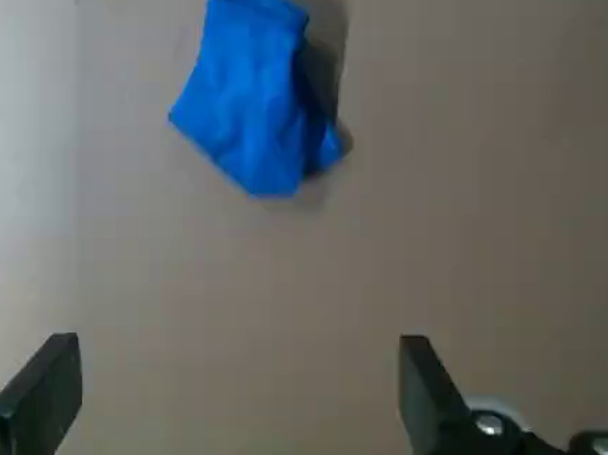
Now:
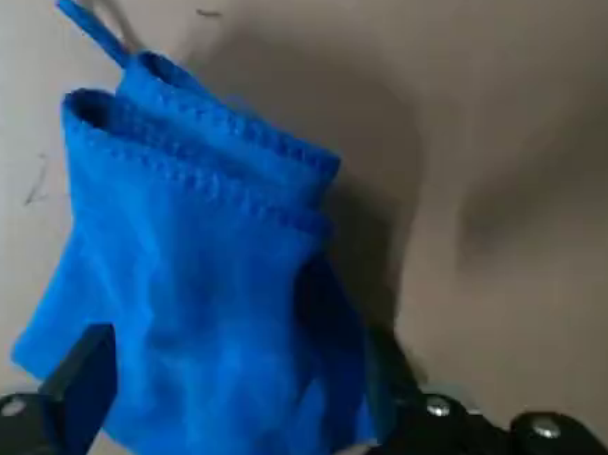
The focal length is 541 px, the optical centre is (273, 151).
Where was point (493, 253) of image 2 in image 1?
[378, 75]
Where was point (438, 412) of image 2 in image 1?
on the gripper
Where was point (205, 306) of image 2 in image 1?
[259, 69]
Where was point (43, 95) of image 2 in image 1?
[188, 0]
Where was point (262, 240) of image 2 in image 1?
[282, 39]
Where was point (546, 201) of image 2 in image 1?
[399, 50]
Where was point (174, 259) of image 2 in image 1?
[250, 47]
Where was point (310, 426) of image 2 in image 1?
[298, 134]
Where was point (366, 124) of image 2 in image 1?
[322, 14]
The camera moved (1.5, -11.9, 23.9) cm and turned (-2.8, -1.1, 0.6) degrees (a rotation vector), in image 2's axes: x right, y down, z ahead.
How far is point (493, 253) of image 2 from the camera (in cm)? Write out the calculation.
Match in image 1: (378, 75)
Lens distortion: small
Without the rotation = (378, 75) rotated by (2.8, 1.1, -0.6) degrees = (389, 46)
Disparity in y = 46 - 253 = -207 px
Pixels from centre = 46 - 151 = -105 px
Depth = (focal length × move down - pixels from centre × move ahead) / disparity = (541 × (-11.9) - (-105) × 23.9) / (-207) = (-6437.9 - (-2509.5)) / (-207) = -3928.4 / (-207) = 19.0 cm
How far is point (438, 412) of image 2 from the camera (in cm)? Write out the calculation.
Match in image 1: it moves with the camera, so can't triangulate
Depth ≈ 9.9 cm
